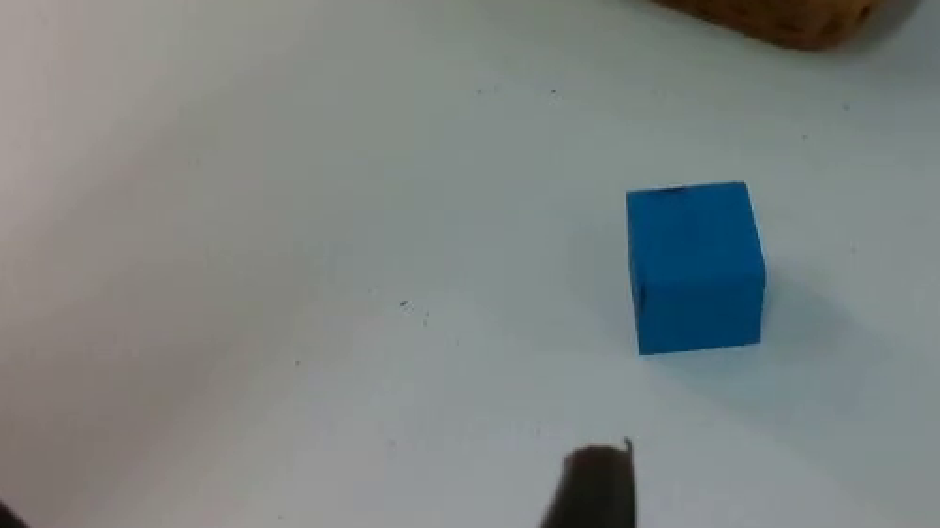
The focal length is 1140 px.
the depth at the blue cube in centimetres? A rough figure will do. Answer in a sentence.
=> Measured from the camera, the blue cube is 44 cm away.
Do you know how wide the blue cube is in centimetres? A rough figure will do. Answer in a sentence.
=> In reality, the blue cube is 5 cm wide.
